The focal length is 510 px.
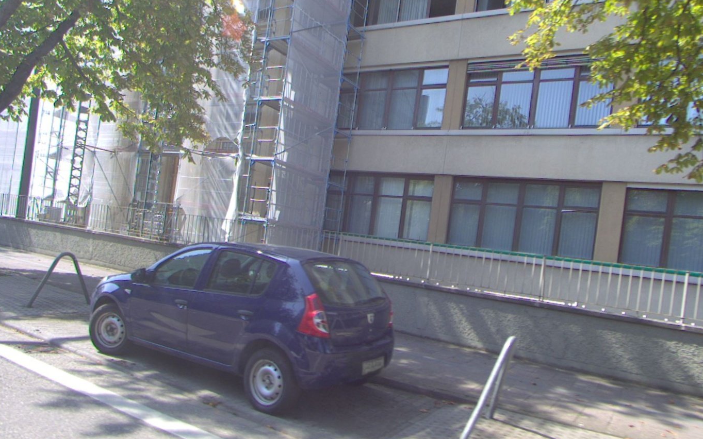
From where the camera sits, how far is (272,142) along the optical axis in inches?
766

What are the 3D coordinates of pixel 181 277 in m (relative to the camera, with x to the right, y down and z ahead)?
(-1.89, 0.64, 5.74)

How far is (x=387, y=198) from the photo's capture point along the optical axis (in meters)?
20.8

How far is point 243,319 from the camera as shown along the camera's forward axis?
4.91 meters

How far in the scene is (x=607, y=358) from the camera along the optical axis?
24.3 ft

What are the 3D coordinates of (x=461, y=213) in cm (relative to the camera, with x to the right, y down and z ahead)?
(416, -21, 1898)

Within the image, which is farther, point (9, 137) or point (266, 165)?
point (9, 137)

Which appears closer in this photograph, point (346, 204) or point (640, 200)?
point (640, 200)

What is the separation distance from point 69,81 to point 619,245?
16.0 m

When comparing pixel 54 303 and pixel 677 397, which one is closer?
pixel 677 397

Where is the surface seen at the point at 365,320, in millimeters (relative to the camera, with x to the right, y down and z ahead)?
(144, 979, 5057)

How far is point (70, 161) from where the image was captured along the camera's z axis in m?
24.0

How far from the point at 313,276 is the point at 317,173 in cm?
1465

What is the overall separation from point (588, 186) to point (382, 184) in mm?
7876

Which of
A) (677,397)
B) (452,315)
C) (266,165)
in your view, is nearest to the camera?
(677,397)

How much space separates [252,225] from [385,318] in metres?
14.5

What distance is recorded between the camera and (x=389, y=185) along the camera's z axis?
20817mm

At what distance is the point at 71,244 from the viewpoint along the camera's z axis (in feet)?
50.3

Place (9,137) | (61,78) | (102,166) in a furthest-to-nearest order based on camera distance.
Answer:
(9,137)
(102,166)
(61,78)

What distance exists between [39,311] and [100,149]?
15.5 metres

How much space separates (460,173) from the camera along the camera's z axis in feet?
61.0

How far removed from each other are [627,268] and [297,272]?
13773 mm

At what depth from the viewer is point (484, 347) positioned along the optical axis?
841cm
